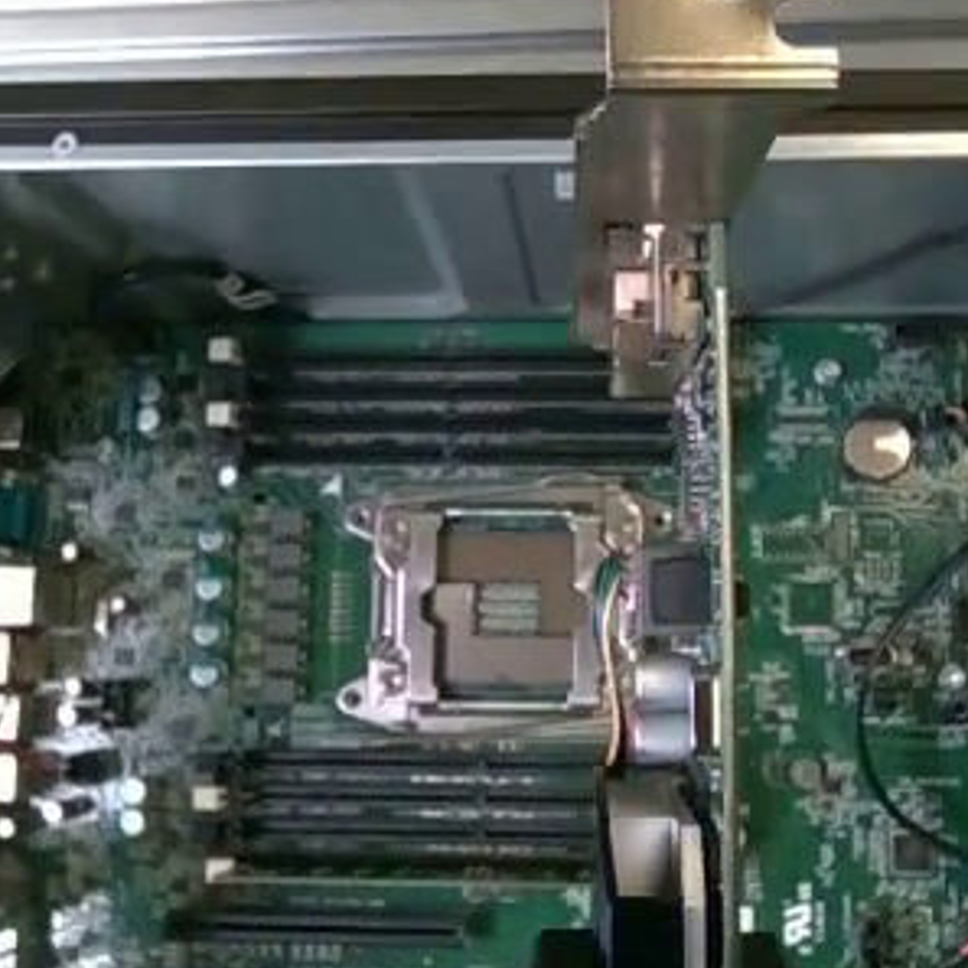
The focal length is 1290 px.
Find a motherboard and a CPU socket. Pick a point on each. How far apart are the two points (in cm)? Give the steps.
Motherboard: pixel (376, 575), depth ≈ 39.5 cm
CPU socket: pixel (484, 575), depth ≈ 39.5 cm
Difference across the image ≈ 3.3 cm
Depth difference = 39.5 - 39.5 = 0.0 cm
Straight-line distance = √(difference across the image² + depth difference²) = √(3.3² + 0.0²) = 3.3 cm
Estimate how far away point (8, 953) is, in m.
0.37
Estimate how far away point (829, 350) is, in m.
0.40
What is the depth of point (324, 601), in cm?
39.9
